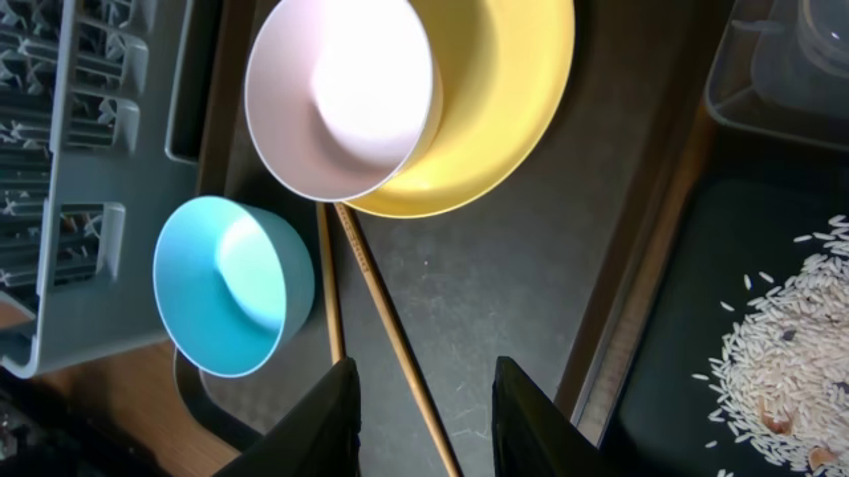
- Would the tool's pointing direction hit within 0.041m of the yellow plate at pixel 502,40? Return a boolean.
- False
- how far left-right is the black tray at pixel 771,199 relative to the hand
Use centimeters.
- Right: 16cm
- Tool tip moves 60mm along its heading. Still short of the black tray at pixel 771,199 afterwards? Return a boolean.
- True
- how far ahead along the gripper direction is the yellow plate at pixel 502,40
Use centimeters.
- 19cm
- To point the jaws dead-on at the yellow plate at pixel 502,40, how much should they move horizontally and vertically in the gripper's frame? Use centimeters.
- Right: 4cm, up: 7cm
